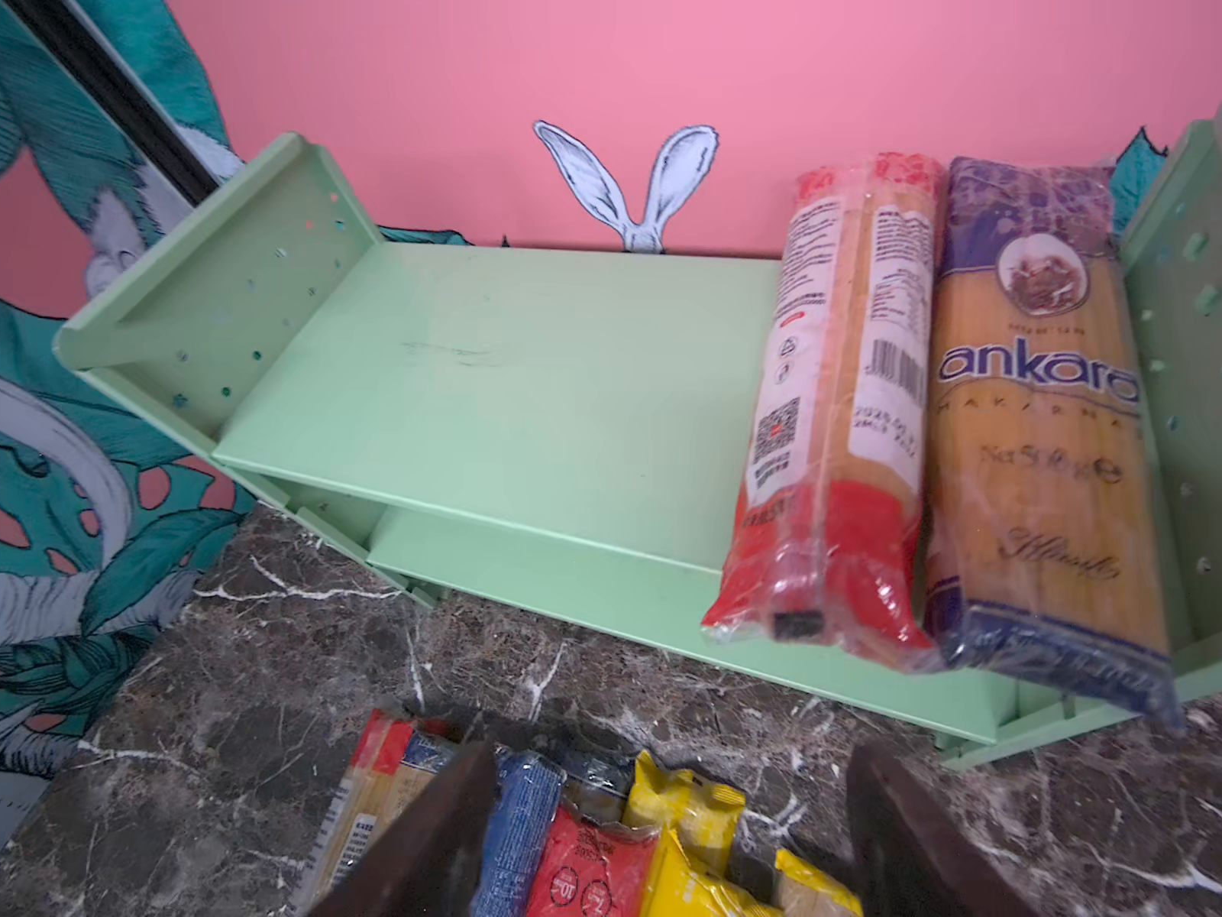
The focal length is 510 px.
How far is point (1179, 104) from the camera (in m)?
0.32
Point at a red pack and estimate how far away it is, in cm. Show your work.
Position in the image: (599, 857)
Opposite edges: (541, 859), (644, 885)
Span in the image = √((644 − 541)² + (885 − 859)²) = 106 px
True span ≈ 7.5 cm
Depth = focal length × true span / span in the image = 510 × 7.5 / 106 = 36.1 cm
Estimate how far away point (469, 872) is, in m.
0.08
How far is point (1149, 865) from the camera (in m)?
0.35
